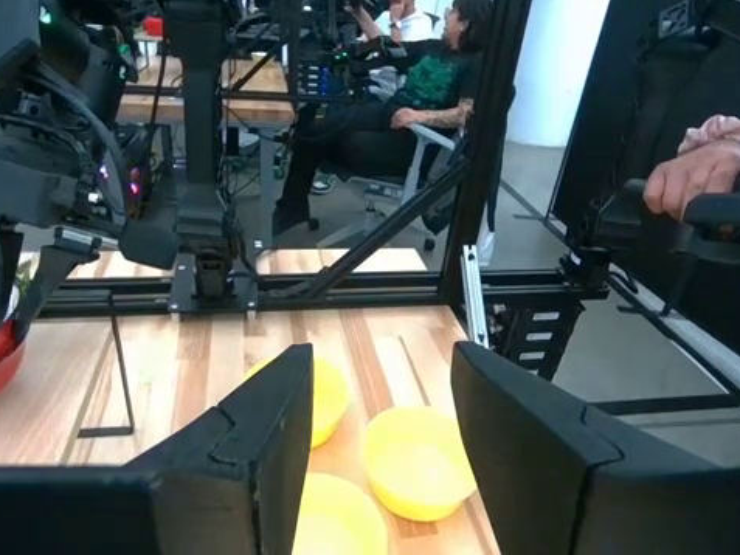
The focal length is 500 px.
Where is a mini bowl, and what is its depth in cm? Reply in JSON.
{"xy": [422, 482], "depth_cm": 50.0}
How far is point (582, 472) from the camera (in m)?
0.06
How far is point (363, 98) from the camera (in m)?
2.06
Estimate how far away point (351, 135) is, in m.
2.09
